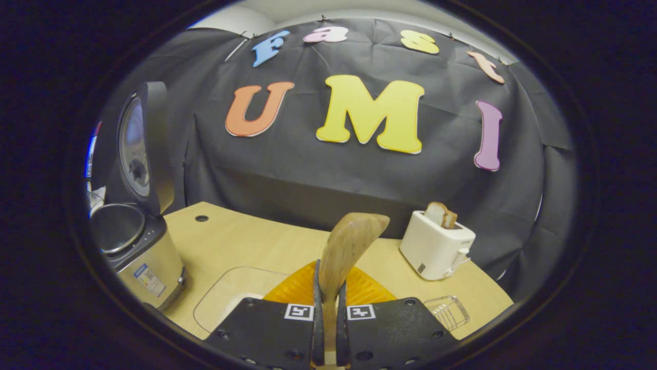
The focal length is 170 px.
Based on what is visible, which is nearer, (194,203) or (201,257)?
(201,257)

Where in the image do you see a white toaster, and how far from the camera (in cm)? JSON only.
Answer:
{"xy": [437, 245], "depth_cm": 33.5}

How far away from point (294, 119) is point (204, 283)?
0.647m

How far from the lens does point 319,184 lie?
1.905 feet

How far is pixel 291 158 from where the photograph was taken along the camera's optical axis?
23.23 inches

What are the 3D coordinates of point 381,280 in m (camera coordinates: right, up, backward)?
(0.136, -0.218, -0.352)

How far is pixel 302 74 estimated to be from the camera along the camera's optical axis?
54.0cm

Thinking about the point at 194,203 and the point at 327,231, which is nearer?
the point at 327,231

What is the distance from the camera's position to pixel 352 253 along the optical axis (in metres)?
0.092

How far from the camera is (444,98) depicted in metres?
0.397

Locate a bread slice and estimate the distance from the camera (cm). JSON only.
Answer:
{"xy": [440, 214], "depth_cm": 40.1}

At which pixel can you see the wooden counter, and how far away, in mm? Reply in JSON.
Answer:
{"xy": [246, 241], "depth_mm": 436}

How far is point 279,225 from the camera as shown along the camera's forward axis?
0.588m

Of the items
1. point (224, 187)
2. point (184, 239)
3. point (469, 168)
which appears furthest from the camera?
point (224, 187)

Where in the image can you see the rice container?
[251, 297]

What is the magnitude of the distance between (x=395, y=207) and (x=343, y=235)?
0.508m

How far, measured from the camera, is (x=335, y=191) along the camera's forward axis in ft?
1.882

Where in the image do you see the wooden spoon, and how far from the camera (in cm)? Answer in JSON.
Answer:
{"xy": [347, 246], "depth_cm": 9.2}

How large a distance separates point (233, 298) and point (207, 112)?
0.962 metres

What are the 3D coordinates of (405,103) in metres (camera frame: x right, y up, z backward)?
(0.279, 0.387, -0.453)

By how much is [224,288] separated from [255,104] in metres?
0.777

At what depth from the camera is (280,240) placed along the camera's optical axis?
48.6cm
